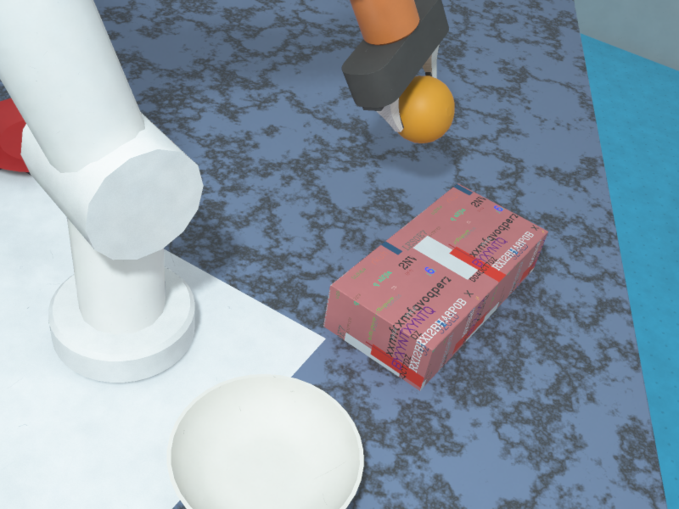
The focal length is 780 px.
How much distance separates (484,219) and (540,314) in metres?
0.110

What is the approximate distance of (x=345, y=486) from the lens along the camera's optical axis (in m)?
0.577

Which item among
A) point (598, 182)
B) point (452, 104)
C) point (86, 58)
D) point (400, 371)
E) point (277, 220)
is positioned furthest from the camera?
point (598, 182)

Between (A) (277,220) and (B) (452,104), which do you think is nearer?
(B) (452,104)

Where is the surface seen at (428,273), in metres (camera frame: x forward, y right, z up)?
(0.715, 0.082, -0.018)

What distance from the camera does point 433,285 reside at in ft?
2.309

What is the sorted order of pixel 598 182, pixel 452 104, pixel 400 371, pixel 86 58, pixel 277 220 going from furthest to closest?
pixel 598 182, pixel 277 220, pixel 452 104, pixel 400 371, pixel 86 58

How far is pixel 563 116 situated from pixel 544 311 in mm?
404

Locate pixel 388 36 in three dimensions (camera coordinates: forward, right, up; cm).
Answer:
(70.1, 4.4, 19.7)

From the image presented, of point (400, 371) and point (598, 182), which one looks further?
point (598, 182)

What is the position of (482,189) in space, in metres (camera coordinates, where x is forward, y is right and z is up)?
(0.922, 0.170, 0.077)

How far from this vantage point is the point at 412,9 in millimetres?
698

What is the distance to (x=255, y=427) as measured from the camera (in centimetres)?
62.4

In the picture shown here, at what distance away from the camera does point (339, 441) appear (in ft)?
1.996

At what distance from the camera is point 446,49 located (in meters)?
1.186

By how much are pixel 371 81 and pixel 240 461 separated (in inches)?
13.51

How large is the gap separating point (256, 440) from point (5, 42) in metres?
0.345

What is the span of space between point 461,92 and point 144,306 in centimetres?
62.9

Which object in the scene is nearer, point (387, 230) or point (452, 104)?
point (452, 104)

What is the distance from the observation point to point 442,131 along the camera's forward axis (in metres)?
0.770

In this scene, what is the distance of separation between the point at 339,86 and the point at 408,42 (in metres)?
0.361

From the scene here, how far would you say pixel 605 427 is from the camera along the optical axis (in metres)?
0.677

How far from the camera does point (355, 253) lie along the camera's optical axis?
0.807 metres
